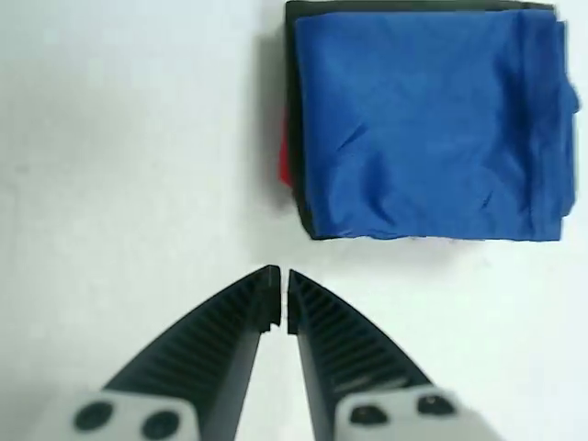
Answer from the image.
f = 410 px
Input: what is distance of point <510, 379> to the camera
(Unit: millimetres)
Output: Seen from the camera, point <510, 379> lies at a depth of 316 mm.
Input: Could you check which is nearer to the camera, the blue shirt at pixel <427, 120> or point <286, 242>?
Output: Of point <286, 242> and the blue shirt at pixel <427, 120>, the one nearer the lens is the blue shirt at pixel <427, 120>.
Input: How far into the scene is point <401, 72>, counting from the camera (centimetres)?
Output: From where the picture was taken, point <401, 72> is about 24.1 cm away.
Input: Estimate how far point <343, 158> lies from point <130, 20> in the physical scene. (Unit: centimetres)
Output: Point <130, 20> and point <343, 158> sit about 17.6 cm from each other.
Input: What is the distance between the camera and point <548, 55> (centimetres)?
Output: Looking through the camera, point <548, 55> is about 24.2 cm away.
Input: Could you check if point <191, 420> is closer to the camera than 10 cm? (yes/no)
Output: yes
